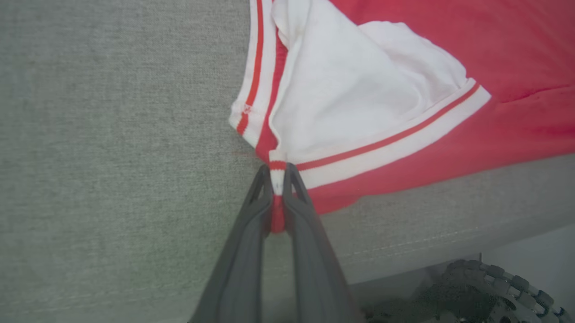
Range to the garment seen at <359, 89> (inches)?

4.9

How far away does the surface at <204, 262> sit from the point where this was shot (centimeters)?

11.2

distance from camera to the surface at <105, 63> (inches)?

4.5

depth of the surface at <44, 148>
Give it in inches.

4.0

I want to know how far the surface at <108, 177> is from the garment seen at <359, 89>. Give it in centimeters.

13.9

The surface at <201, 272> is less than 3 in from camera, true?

No

